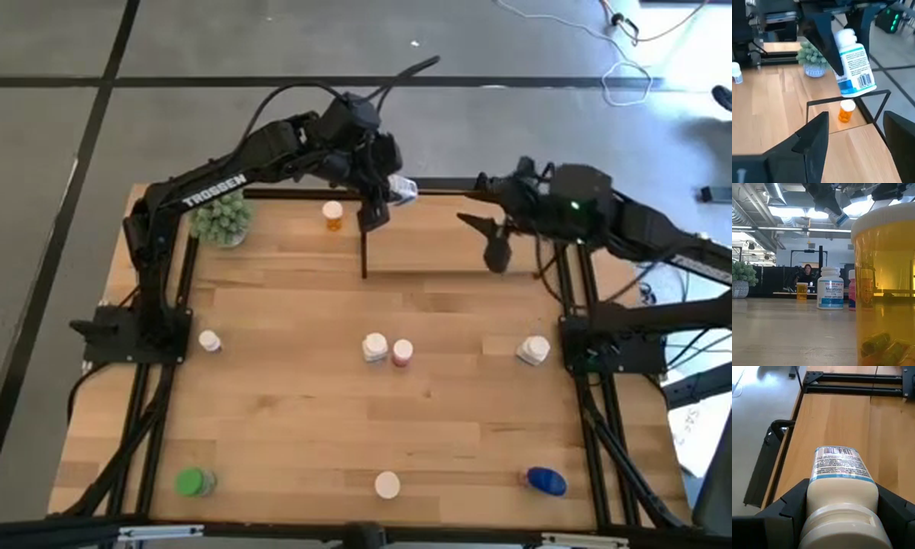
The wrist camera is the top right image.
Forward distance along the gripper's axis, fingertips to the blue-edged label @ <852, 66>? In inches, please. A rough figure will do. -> 4 inches
